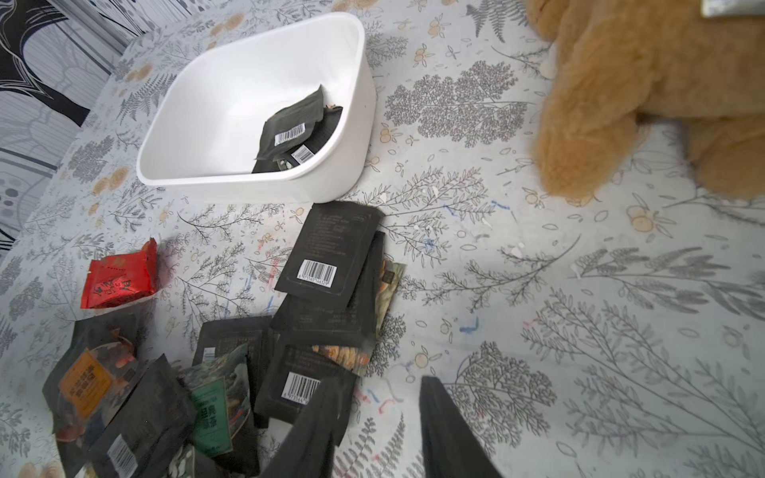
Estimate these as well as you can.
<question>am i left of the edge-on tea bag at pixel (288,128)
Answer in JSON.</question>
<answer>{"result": false}</answer>
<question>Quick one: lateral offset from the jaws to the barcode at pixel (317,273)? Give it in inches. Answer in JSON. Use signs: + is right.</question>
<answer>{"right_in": -2.0}</answer>
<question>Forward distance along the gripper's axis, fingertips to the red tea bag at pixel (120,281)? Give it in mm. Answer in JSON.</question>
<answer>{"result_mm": 170}</answer>
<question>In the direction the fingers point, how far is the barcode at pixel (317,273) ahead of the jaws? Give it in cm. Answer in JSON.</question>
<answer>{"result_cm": 12.2}</answer>
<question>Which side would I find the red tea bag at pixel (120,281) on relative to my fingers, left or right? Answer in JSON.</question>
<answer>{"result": "left"}</answer>
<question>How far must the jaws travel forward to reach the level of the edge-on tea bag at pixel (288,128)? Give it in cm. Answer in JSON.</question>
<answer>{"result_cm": 24.1}</answer>
